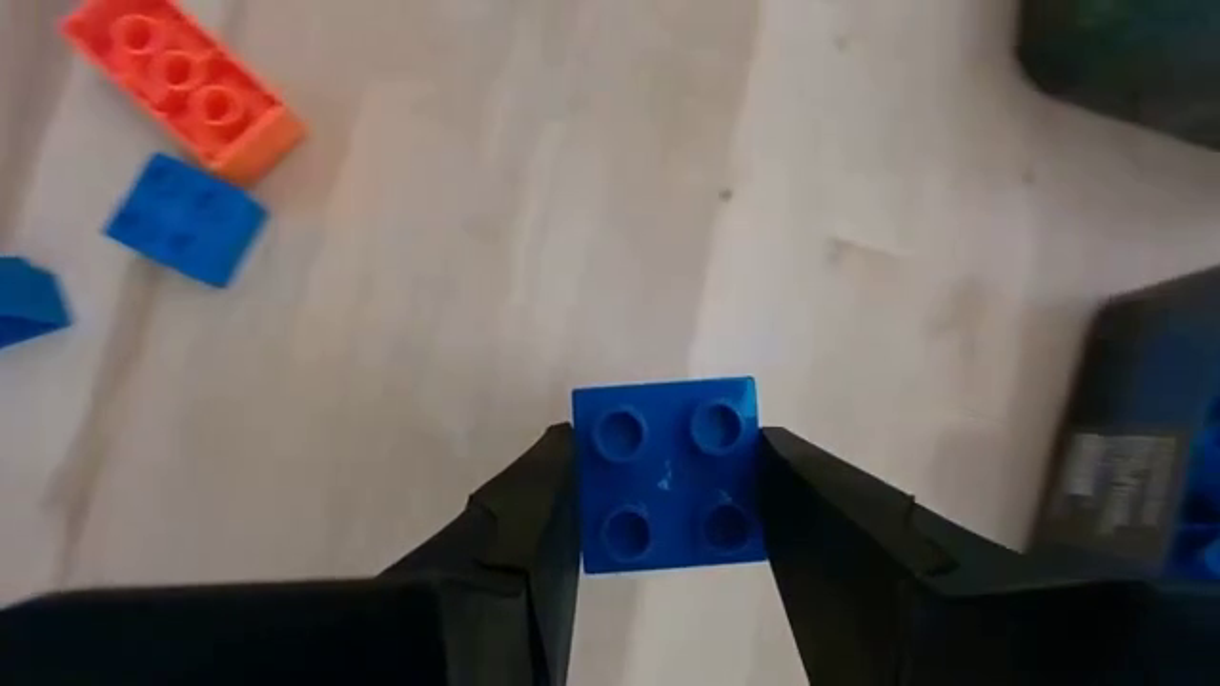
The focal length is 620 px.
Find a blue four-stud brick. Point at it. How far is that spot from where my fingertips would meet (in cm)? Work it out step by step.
Where the fingertips would meet: at (675, 451), depth ≈ 10.9 cm
Blue four-stud brick: at (668, 479), depth ≈ 10.0 cm
Ahead = object depth - fingertip depth = 10.0 - 10.9 = -0.9 cm
Right of the fingertips ≈ -0.2 cm
Down from the fingertips ≈ 0.3 cm
Distance = √(ahead² + right² + down²) = √((-0.9)² + (-0.2)² + 0.3²) = 1.0 cm
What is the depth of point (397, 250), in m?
0.224
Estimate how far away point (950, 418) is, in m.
0.255
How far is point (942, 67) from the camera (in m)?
0.269
